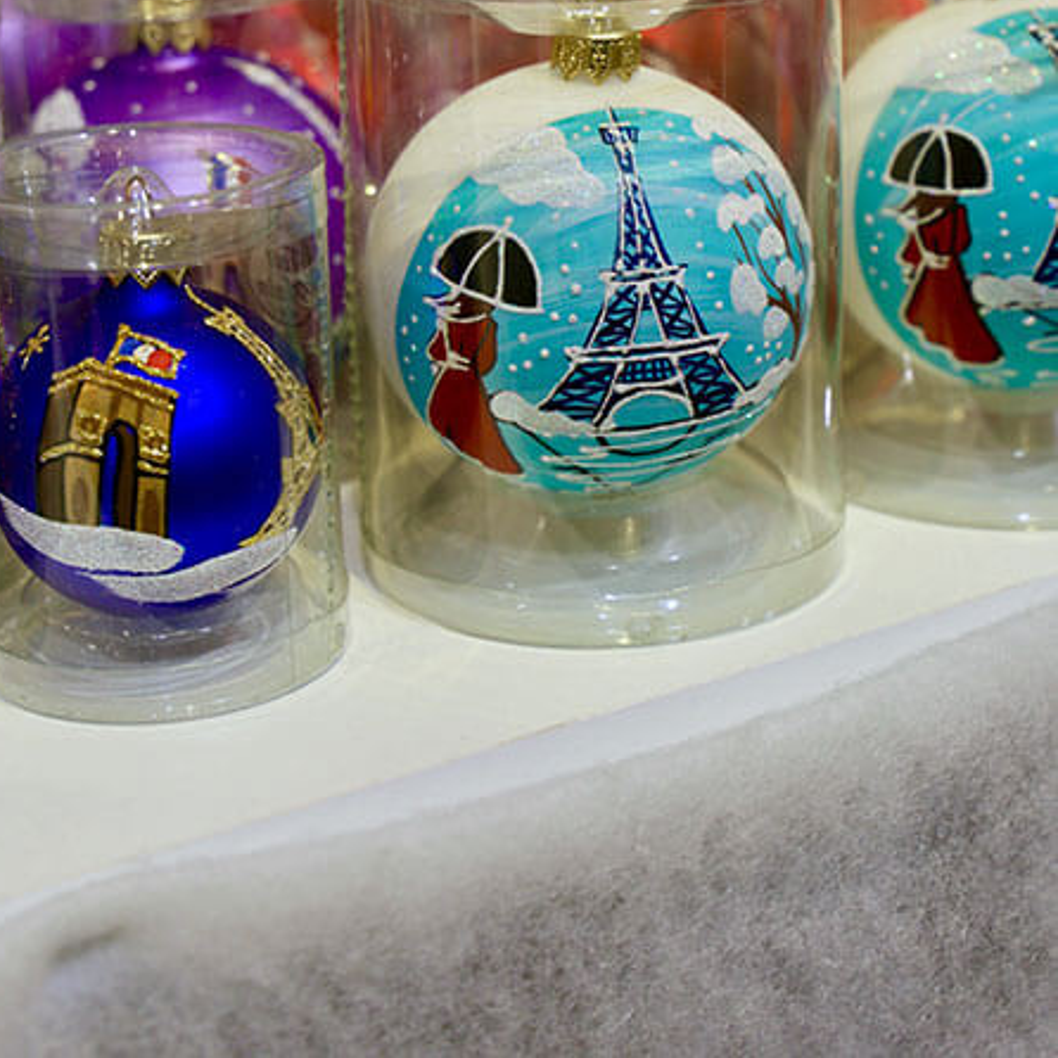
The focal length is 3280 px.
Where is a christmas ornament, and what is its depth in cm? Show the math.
Location: (589, 273)
Edges: (366, 264), (812, 278)
Span in pixels = sqrt((812 - 366)**2 + (278 - 264)**2) = 446 px
Actual span ~ 8.2 cm
Depth = focal length * actual span / span in pixels = 3280 * 8.2 / 446 = 60.3 cm
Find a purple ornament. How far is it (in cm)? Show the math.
Location: (207, 103)
Edges: (91, 67), (340, 162)
Span in pixels = sqrt((340 - 91)**2 + (162 - 67)**2) = 267 px
Actual span ~ 5.5 cm
Depth = focal length * actual span / span in pixels = 3280 * 5.5 / 267 = 67.6 cm
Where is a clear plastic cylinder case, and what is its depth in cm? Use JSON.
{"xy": [591, 250], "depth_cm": 59.2}
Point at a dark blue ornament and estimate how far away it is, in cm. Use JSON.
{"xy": [150, 447], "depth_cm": 57.5}
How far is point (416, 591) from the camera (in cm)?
63.4
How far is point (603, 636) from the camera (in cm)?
61.8
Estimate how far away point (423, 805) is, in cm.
56.1
